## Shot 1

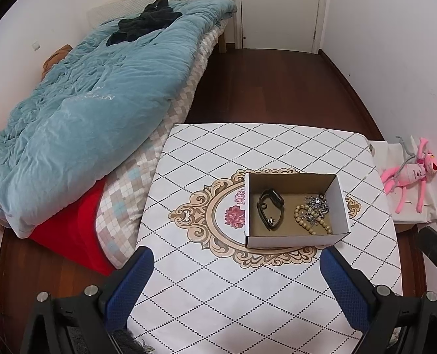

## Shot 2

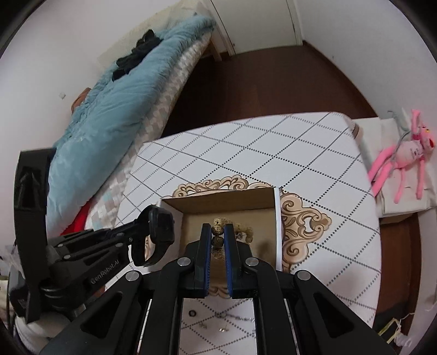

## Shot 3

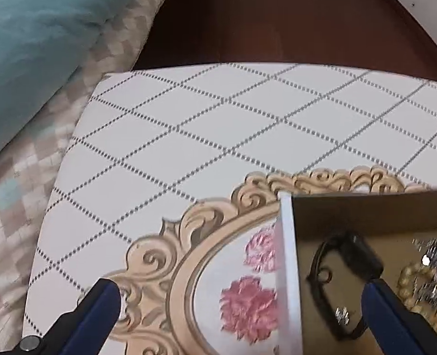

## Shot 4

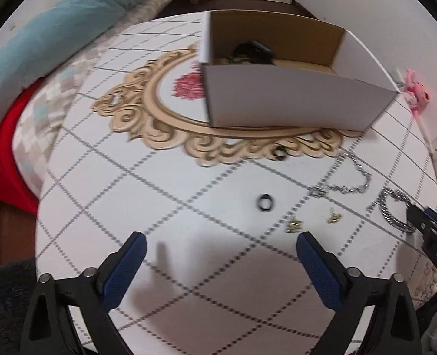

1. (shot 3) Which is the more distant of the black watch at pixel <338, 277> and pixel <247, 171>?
pixel <247, 171>
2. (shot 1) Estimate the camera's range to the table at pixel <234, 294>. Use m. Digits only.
0.305
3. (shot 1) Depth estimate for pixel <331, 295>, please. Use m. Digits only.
0.275
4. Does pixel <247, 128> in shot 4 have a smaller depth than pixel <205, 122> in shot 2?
Yes.
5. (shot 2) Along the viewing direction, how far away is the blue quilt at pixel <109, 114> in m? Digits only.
0.409
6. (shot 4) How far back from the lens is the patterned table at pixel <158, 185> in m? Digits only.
0.150
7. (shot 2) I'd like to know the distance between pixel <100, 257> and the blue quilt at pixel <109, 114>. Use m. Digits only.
0.483
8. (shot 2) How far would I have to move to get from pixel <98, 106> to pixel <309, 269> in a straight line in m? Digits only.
0.733
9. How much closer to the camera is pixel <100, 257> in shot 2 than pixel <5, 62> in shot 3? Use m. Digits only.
0.129
